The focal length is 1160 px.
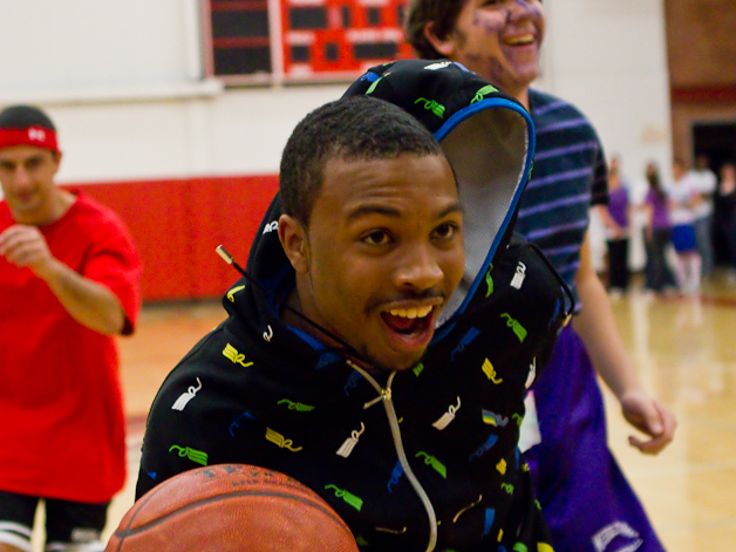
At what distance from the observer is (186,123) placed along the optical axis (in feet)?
55.1

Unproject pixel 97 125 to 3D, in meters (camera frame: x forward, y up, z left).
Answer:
(16.62, 2.15, 3.87)

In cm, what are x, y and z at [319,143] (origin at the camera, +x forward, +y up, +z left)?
(162, 18, 7)

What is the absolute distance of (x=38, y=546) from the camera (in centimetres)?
622

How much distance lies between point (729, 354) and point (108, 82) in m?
9.99

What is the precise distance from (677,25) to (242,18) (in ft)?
22.8

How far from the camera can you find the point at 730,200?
18551mm

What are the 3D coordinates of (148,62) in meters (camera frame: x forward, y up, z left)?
(16.72, 3.08, 3.17)

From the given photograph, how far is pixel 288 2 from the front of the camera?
16183 millimetres

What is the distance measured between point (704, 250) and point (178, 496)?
56.0 feet

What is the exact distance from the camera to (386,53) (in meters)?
16.4

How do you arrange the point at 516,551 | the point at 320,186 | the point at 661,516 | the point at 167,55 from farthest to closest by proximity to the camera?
1. the point at 167,55
2. the point at 661,516
3. the point at 516,551
4. the point at 320,186

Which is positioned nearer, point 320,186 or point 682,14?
point 320,186

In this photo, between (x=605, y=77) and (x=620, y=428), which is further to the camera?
(x=605, y=77)

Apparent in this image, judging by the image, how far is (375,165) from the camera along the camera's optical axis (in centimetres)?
156

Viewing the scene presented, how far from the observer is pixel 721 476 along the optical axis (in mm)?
6133

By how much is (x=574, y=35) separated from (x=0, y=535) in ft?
51.6

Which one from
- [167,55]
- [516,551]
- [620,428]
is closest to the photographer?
[516,551]

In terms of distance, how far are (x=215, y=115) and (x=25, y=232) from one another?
45.7ft

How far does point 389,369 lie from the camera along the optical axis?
169 centimetres

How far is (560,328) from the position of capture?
6.78ft

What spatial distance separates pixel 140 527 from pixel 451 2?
1.55 meters

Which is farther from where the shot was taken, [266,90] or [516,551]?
[266,90]
